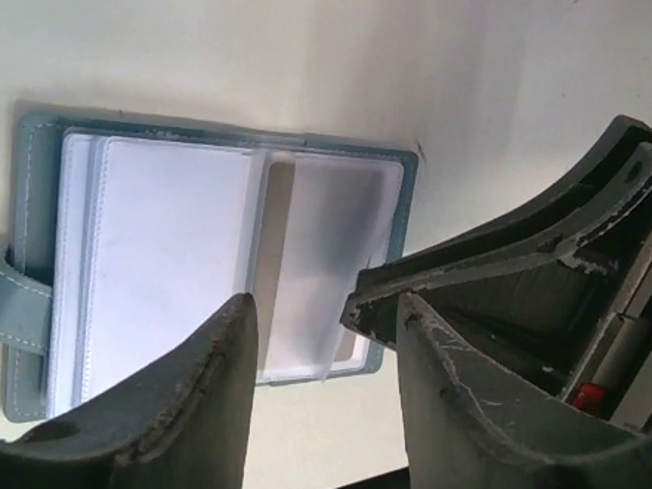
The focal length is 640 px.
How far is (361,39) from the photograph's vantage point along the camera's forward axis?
0.25 metres

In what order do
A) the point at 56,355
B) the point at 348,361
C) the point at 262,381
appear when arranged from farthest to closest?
the point at 348,361 → the point at 262,381 → the point at 56,355

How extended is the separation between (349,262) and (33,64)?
141 mm

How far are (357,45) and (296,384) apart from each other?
0.15 m

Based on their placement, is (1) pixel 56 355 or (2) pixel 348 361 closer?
(1) pixel 56 355

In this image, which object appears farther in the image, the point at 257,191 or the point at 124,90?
the point at 257,191

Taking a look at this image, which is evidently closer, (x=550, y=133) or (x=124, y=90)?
(x=124, y=90)

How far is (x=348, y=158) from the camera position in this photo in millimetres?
255

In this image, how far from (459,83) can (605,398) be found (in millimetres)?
147

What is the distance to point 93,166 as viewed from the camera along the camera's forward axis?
0.20 meters

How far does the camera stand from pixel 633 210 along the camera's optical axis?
0.613ft

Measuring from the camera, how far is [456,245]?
9.38 inches

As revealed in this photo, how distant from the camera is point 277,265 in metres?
0.25

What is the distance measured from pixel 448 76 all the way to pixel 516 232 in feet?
0.28

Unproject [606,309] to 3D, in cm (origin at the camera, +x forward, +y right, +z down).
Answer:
(19.5, 8.6, 2.0)

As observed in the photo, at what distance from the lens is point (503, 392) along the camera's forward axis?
3.47 inches

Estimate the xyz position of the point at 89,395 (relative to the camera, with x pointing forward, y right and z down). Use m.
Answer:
(0.212, -0.079, 0.050)

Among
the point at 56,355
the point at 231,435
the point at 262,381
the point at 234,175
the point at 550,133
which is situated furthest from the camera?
the point at 550,133

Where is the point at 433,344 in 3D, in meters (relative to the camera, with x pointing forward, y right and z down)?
(0.108, 0.018, 0.017)

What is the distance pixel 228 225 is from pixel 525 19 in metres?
0.17

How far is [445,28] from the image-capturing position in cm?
26.9

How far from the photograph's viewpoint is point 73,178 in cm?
19.2
